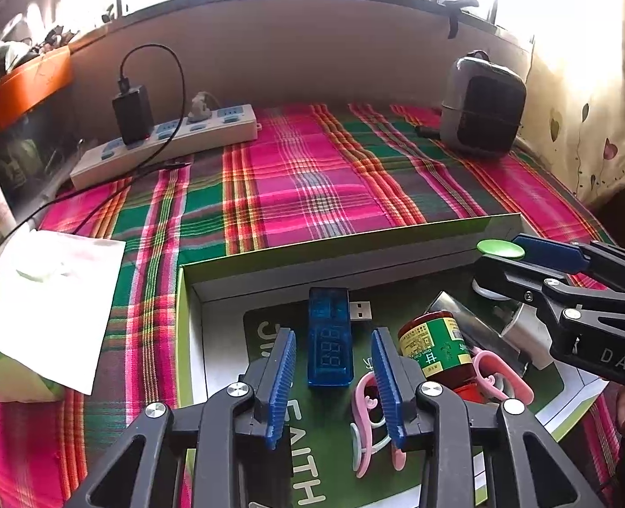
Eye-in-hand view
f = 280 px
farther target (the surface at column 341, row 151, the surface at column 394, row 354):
The surface at column 341, row 151
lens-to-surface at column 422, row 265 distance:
179 mm
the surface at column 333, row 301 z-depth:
147 mm
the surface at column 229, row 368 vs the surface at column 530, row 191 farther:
The surface at column 530, row 191
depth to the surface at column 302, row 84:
415 mm
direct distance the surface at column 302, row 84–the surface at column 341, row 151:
217 mm
